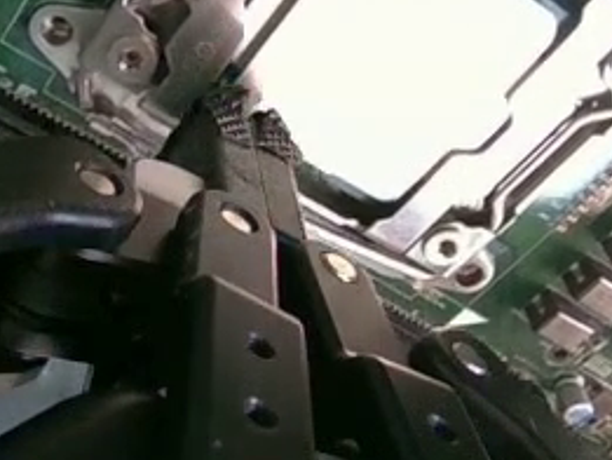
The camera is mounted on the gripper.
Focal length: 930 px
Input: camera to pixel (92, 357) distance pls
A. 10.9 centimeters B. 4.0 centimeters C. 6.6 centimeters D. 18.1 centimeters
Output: A
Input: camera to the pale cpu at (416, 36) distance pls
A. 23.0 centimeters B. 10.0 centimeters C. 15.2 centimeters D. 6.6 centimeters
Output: C
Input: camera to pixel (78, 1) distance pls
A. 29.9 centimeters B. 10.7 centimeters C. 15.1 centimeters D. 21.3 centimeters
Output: C
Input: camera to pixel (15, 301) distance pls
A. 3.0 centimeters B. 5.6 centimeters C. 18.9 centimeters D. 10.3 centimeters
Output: D
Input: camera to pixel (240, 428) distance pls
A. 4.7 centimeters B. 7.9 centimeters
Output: B
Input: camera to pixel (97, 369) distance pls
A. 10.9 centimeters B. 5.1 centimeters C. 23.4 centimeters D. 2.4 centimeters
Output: A
